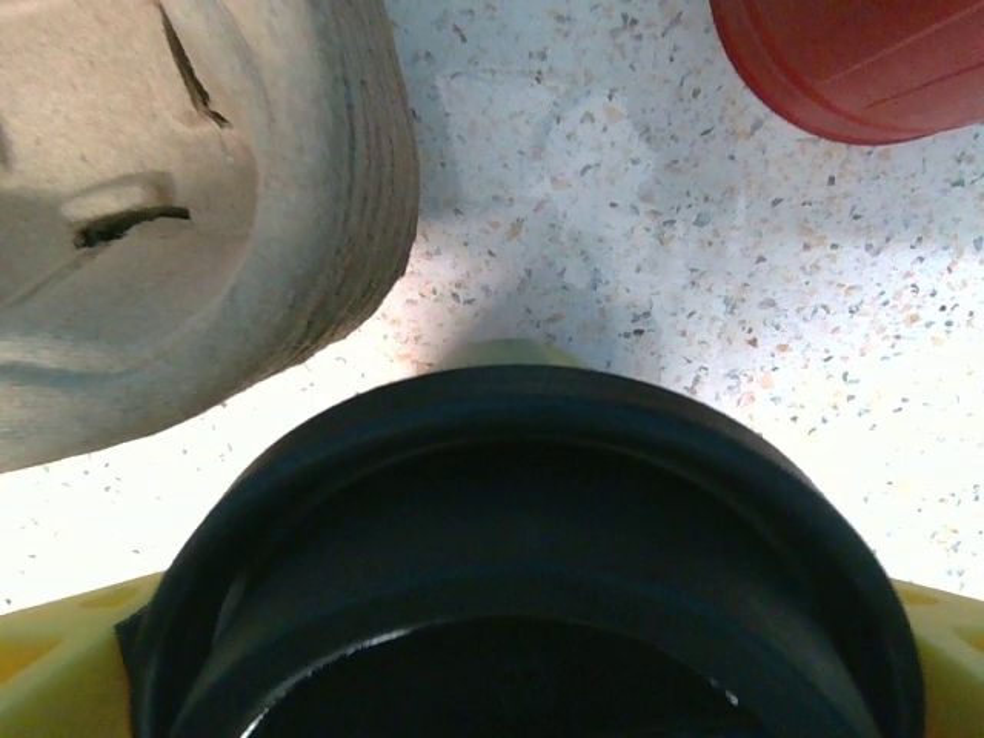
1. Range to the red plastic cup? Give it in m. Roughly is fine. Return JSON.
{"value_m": 0.12}
